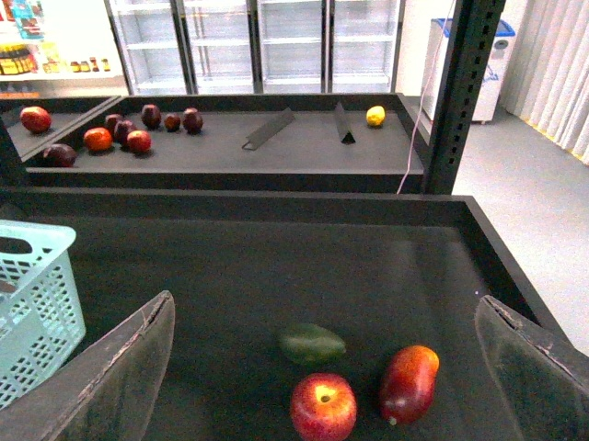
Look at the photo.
Q: What's the distance from my viewpoint to point (463,226) (centimeters)? Tell me briefly.
A: Its depth is about 78.4 cm.
Q: Find the distance between the darker apple at (409,382) and the camera. (Unit: centimeters) Tell me briefly.
A: Roughly 46.1 cm.
Q: Which is closer: the green fruit at (312,344), point (145,308)? Tell me briefly.
A: Point (145,308), by the look of it.
Q: At what distance from the camera does point (347,246) appear (centimeters)? Tell me briefly.
A: It's roughly 77.8 cm from the lens.
Q: Let me know the depth of point (158,335). (Unit: centimeters) Tell me briefly.
A: It's roughly 8.8 cm from the lens.
Q: What's the camera depth reading for point (329,388) (centimeters)? Tell me briefly.
A: It's 45.1 cm away.
Q: Judging from the image, how far is the green fruit at (312,344) from point (463,226) (centimeters)? Tell me briefly.
A: Approximately 46.0 cm.
Q: Now find how far the darker apple at (409,382) is from point (347,246). (Unit: centimeters) Tell me briefly.
A: Straight line: 35.4 cm.
